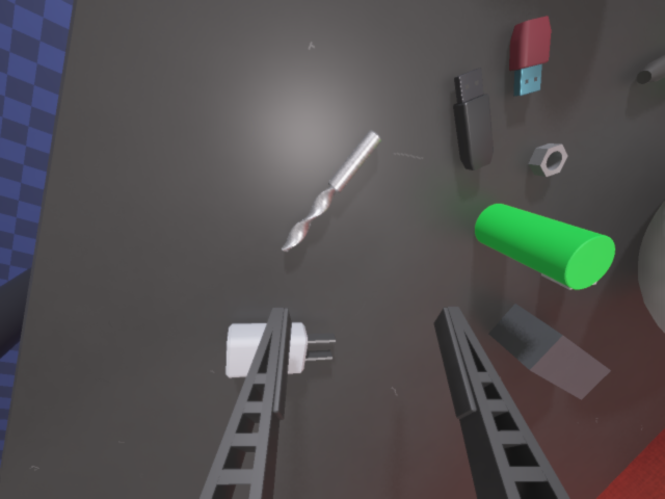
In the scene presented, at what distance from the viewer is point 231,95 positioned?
0.123 metres

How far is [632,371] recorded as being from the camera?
30.0 cm

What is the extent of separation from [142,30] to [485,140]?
15.7 cm

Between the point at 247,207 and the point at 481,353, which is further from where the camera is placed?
the point at 247,207

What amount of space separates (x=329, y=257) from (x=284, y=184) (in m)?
0.048

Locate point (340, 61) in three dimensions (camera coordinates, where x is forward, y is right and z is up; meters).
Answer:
(0.129, 0.003, 0.083)

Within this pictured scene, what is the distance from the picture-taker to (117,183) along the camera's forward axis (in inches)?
4.94

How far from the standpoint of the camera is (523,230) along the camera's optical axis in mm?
150

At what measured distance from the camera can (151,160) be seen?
0.411ft

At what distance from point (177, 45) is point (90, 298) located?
0.397 ft

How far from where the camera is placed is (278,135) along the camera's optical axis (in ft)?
0.439

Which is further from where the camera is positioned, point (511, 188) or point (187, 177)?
point (511, 188)

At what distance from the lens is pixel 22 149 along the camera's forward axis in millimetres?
692

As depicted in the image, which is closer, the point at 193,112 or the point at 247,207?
the point at 193,112

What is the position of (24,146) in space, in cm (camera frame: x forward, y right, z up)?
(69.1, -73.3, 24.6)

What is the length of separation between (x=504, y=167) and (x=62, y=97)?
212 mm

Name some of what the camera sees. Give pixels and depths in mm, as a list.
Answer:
- charger (248, 341): 152 mm
- cylinder (547, 244): 137 mm
- block (548, 352): 186 mm
- USB stick (529, 54): 138 mm
- nut (553, 161): 172 mm

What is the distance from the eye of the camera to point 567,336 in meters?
0.249
